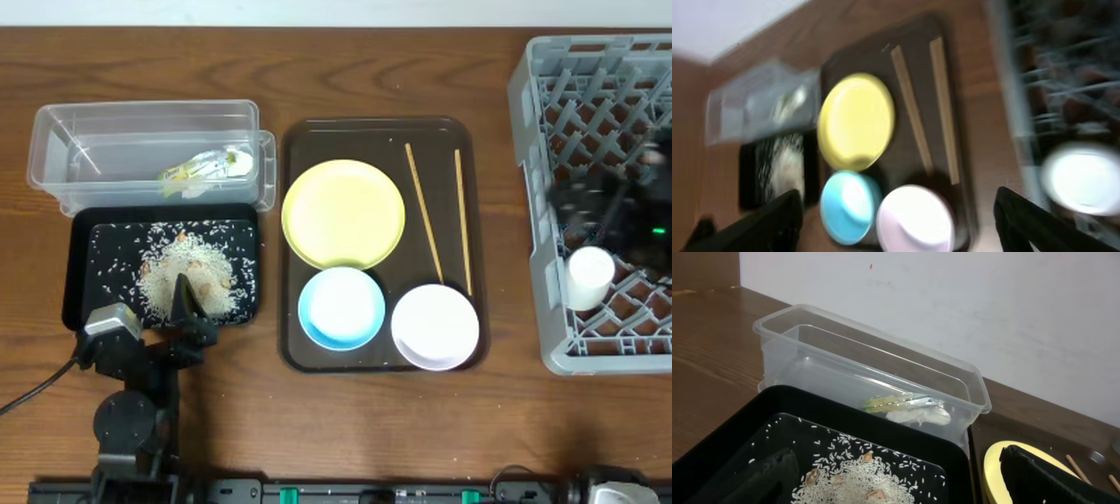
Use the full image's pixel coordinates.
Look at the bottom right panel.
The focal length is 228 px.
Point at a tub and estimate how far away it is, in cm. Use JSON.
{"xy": [812, 350], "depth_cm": 26.8}
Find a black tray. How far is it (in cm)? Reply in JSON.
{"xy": [742, 441], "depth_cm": 24.3}
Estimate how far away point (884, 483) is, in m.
0.262
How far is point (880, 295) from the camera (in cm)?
56.3
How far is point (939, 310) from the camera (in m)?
0.554
